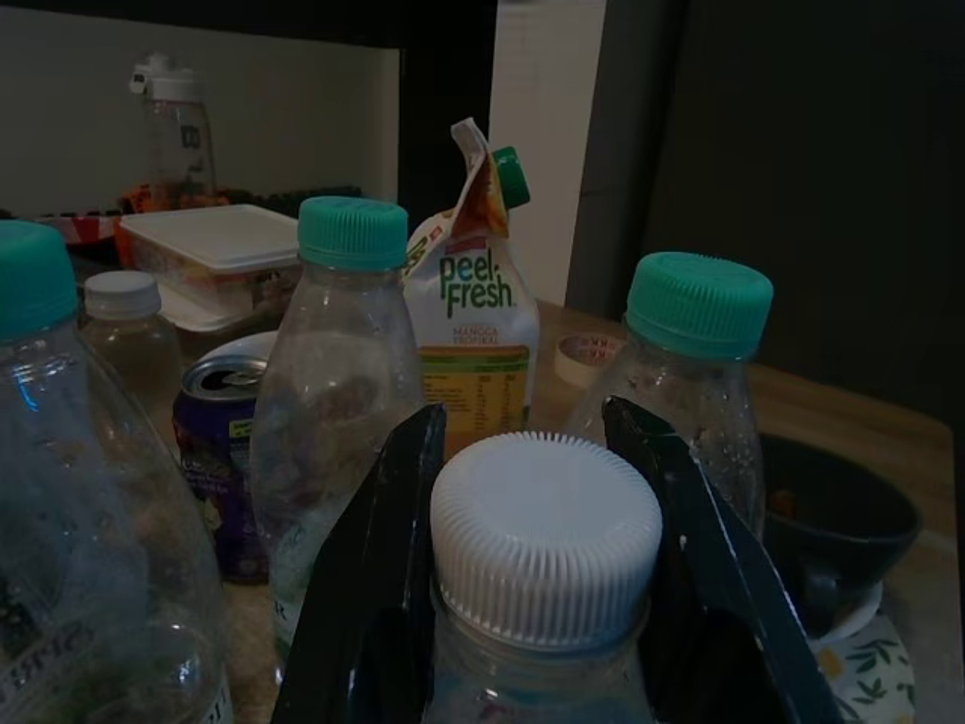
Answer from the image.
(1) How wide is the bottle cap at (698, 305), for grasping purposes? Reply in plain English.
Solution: Width-wise, the bottle cap at (698, 305) comes in at 1.1 inches.
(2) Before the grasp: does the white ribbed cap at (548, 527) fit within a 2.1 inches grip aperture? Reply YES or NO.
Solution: YES
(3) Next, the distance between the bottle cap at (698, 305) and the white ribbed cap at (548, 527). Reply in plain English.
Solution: Between the bottle cap at (698, 305) and the white ribbed cap at (548, 527), the distance is 2.9 inches.
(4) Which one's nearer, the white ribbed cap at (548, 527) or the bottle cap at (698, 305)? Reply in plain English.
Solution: Between the bottle cap at (698, 305) and the white ribbed cap at (548, 527), the nearer to the camera turns out to be the white ribbed cap.
